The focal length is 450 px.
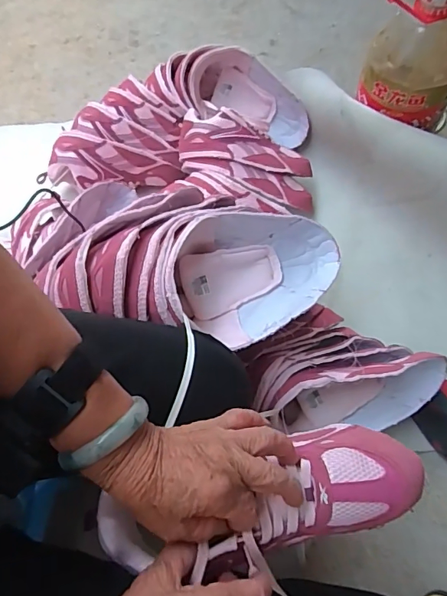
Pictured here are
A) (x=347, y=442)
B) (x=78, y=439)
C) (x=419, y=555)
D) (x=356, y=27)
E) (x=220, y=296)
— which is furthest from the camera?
(x=356, y=27)

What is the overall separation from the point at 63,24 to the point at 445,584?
1429 mm

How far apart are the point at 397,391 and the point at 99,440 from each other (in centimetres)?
48.7

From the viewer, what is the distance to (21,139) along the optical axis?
1.036 metres

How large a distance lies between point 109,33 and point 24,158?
16.24 inches

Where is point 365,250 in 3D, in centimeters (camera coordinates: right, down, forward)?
(27.1, -9.0, 86.3)

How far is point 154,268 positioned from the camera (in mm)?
487

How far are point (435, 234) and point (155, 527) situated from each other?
27.96 inches

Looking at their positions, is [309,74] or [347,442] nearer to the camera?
[347,442]

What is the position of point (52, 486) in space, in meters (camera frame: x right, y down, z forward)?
(-0.232, 0.256, 0.613)

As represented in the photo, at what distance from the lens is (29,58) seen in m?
1.152

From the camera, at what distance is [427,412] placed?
0.662m

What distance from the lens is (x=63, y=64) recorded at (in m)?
1.126

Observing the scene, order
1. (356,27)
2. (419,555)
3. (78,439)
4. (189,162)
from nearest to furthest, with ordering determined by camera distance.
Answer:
1. (78,439)
2. (419,555)
3. (189,162)
4. (356,27)

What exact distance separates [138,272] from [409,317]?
55.3 cm

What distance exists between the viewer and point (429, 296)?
0.816 m

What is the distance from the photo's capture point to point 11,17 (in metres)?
1.201

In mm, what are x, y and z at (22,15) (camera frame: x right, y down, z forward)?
(-535, -751, 1203)

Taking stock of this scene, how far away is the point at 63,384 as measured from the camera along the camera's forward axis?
0.901 ft

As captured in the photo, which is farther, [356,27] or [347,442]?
[356,27]

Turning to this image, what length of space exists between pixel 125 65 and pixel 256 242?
0.800 metres

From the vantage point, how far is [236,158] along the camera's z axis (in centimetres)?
79.5
